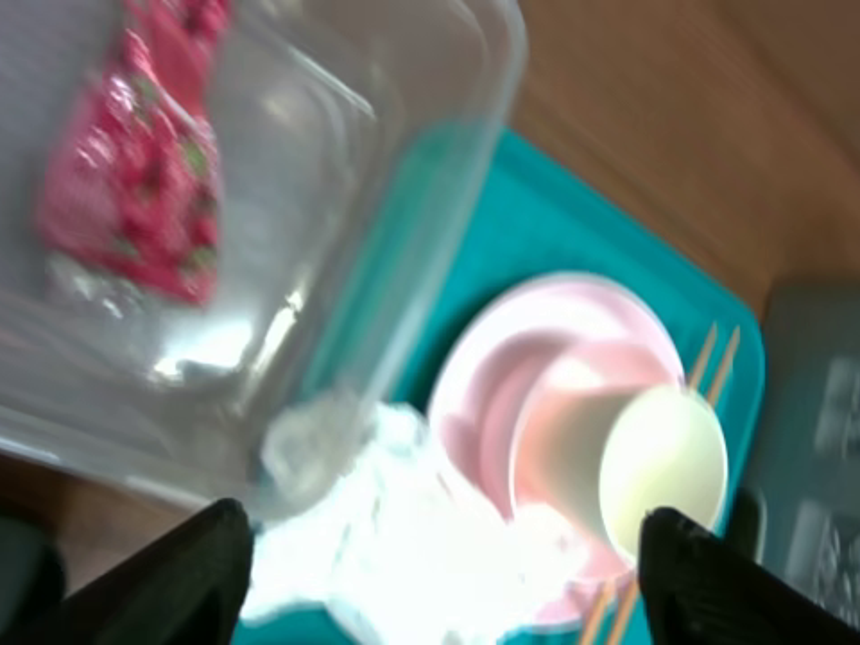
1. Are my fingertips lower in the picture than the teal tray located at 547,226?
Yes.
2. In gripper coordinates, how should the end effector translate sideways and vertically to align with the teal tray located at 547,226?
Shift 5.6 cm right and 2.3 cm down.
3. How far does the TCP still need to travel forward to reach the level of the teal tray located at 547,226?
Still 24.9 cm.
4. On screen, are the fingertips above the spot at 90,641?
Yes.
